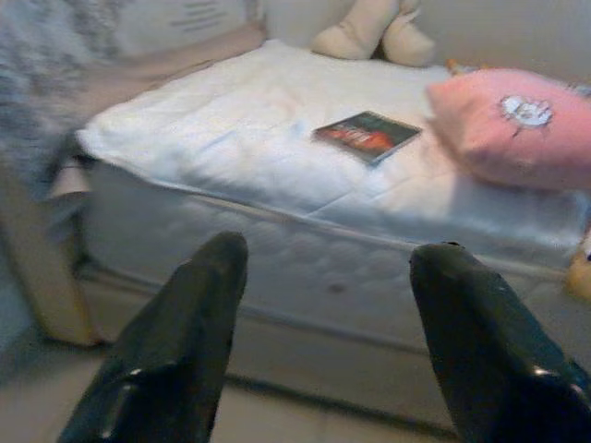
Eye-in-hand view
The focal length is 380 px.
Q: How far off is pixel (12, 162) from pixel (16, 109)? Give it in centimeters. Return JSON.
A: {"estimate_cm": 8.1}
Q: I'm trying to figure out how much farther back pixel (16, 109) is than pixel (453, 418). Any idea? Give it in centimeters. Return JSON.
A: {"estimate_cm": 48.3}
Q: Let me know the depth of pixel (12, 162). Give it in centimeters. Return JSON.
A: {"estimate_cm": 57.1}
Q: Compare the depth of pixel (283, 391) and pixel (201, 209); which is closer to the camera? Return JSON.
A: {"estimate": "pixel (201, 209)"}
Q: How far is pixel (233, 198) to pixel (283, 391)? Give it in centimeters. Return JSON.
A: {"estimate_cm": 51.5}
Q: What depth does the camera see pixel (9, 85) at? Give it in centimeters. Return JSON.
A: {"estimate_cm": 55.3}
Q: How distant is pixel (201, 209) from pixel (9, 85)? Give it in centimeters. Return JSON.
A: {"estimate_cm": 33.1}
